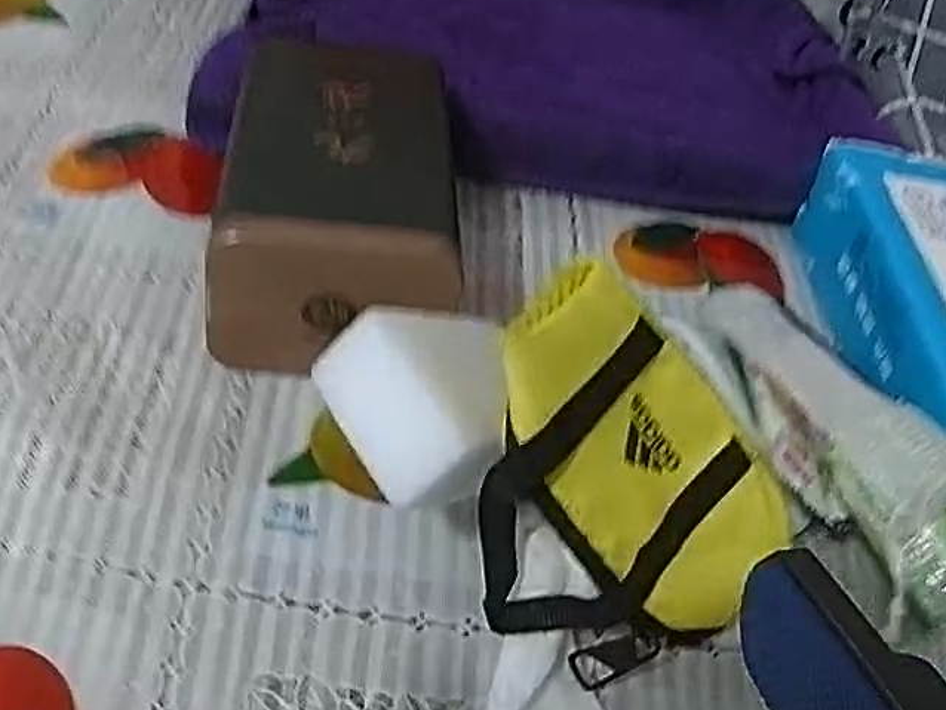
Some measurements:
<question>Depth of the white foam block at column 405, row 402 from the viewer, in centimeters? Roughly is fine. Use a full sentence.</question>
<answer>Relative to the camera, the white foam block at column 405, row 402 sits at a depth of 24 cm.</answer>
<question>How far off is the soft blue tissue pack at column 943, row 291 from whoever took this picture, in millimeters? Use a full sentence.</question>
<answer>The soft blue tissue pack at column 943, row 291 has a depth from the camera of 304 mm.</answer>
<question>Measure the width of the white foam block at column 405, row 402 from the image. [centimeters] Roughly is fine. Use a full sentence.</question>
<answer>Edge to edge, the white foam block at column 405, row 402 spans 5 cm.</answer>
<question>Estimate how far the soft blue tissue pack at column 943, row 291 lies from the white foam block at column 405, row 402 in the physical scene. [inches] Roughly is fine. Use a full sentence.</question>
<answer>The straight-line distance between the white foam block at column 405, row 402 and the soft blue tissue pack at column 943, row 291 is 9 in.</answer>
